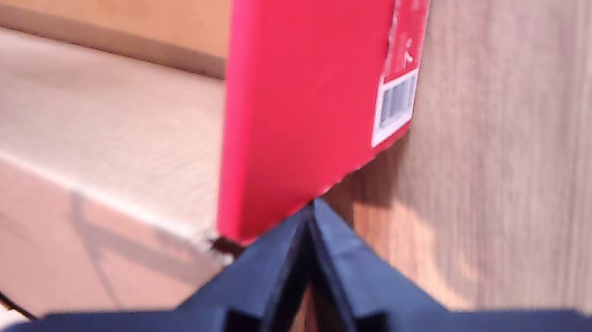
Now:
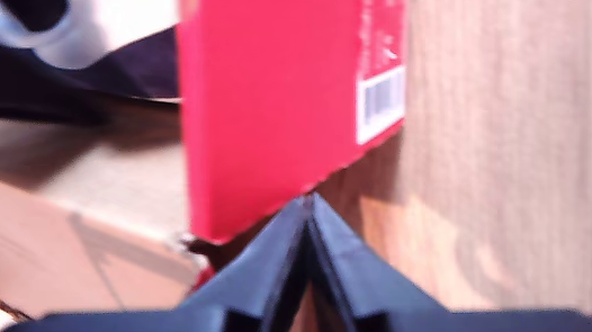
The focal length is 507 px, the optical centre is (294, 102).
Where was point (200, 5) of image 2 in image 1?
moved
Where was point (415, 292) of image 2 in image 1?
on the gripper
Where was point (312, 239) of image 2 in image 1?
on the gripper
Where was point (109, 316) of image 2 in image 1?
on the gripper
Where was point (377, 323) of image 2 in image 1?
on the gripper
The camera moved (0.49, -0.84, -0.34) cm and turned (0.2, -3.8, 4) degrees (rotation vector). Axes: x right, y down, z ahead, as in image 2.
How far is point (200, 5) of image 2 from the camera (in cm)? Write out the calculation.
Same point in image 1: it moved, so can't triangulate
Depth by eye: about 9.5 cm
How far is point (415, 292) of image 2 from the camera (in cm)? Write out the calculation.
Same point in image 1: it moves with the camera, so can't triangulate
Depth by eye: about 8.4 cm
